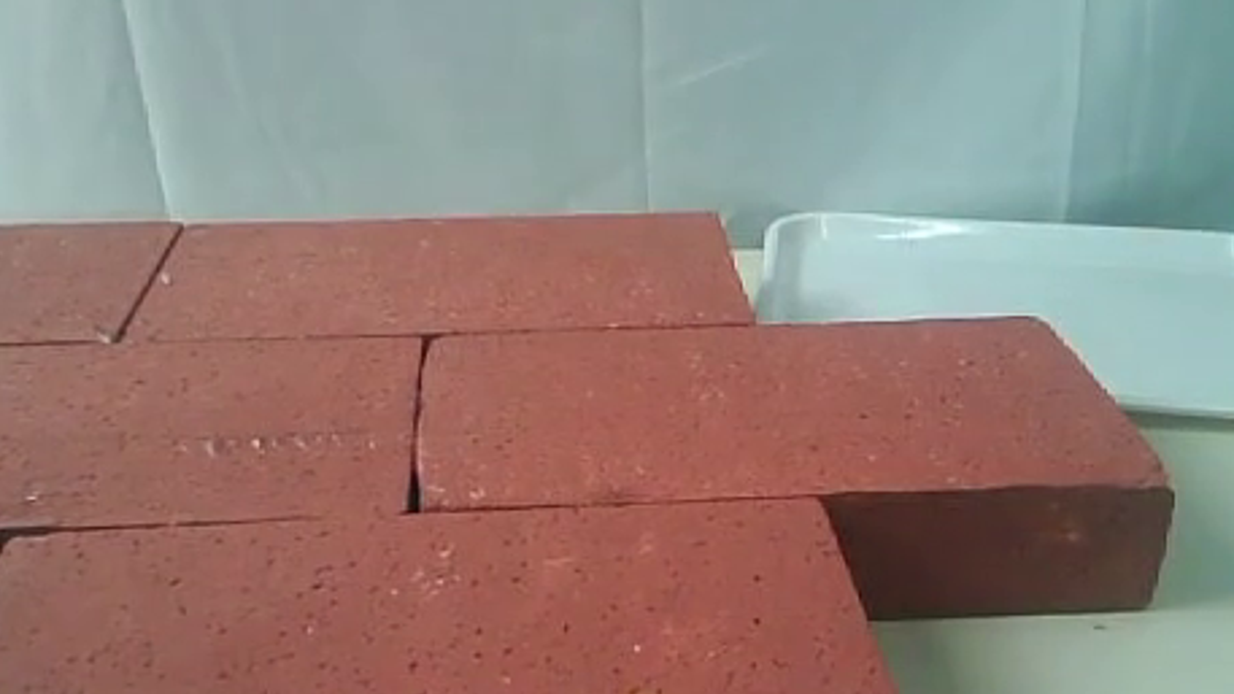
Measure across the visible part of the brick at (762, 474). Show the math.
Real size ~ 23.0 cm
Edge pixels: (423, 485), (1157, 462)
Size in pixels = sqrt((1157 - 423)**2 + (485 - 462)**2) = 734 px
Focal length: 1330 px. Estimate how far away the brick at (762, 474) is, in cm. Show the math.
Distance from the camera = focal length * real size / size in pixels = 1330 * 23.0 / 734 = 41.7 cm
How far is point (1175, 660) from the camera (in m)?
0.418
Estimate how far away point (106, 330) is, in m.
0.496
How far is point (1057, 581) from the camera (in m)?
0.427
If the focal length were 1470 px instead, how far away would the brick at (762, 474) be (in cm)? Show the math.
Distance from the camera = focal length * real size / size in pixels = 1470 * 23.0 / 734 = 46.1 cm
